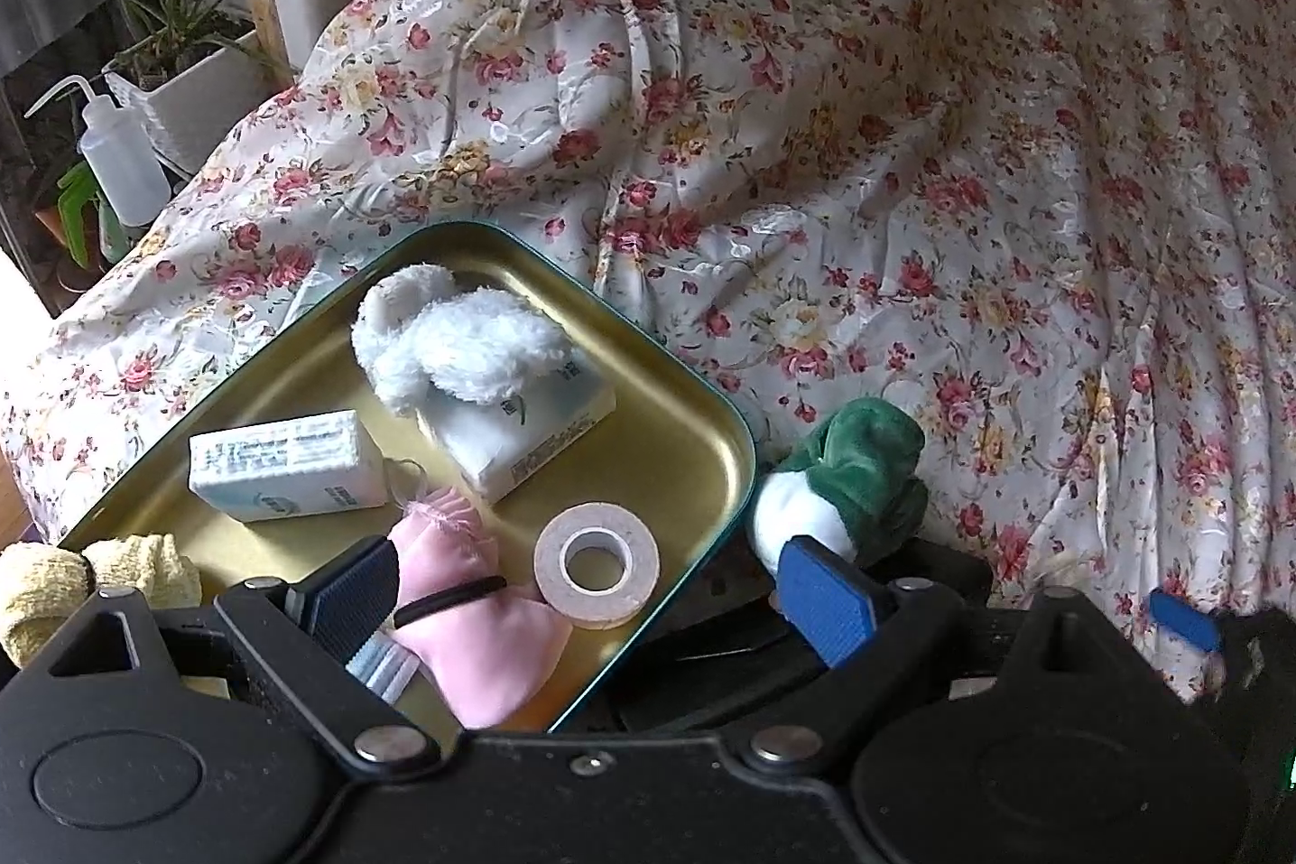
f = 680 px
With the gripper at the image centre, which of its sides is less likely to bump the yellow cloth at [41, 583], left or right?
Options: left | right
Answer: right
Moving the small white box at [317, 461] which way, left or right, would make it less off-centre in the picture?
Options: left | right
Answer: right
